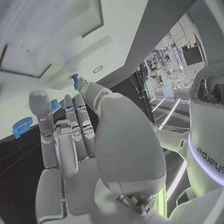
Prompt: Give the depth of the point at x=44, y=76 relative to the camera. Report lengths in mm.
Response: 68 millimeters

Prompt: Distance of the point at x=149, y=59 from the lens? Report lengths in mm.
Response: 2644 millimeters

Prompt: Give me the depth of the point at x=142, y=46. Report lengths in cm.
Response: 17.3 centimeters

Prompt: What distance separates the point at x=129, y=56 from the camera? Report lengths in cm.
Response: 19.1 centimeters

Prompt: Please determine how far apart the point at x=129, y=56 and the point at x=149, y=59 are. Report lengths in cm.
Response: 326.1 centimeters

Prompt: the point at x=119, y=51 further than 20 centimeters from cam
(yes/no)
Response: no

